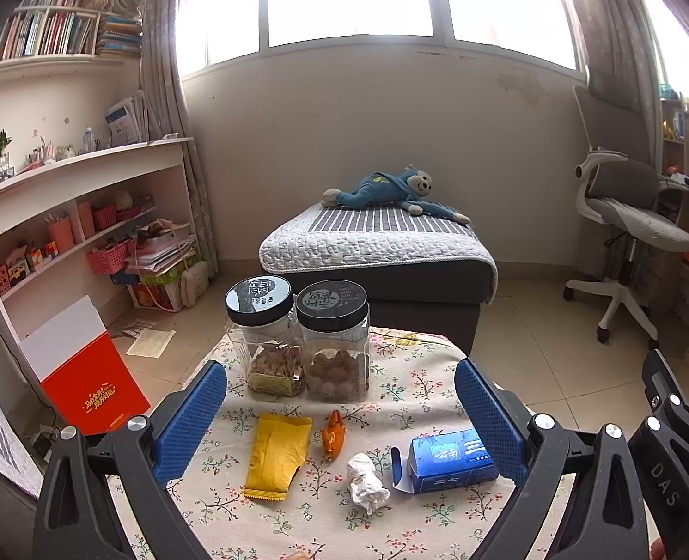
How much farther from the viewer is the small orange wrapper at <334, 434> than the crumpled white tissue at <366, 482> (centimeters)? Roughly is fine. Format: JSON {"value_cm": 8}
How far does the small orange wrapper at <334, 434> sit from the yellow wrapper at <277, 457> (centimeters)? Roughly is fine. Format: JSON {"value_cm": 8}
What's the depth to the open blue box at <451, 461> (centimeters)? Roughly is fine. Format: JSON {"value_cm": 25}
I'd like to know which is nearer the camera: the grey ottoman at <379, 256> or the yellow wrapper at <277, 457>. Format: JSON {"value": "yellow wrapper"}
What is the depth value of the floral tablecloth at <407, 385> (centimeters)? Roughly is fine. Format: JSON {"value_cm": 40}
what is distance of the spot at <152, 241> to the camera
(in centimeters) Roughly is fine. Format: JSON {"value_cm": 96}
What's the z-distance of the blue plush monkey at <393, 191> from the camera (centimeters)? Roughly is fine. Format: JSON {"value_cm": 87}
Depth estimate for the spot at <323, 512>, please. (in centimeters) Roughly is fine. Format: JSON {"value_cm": 24}
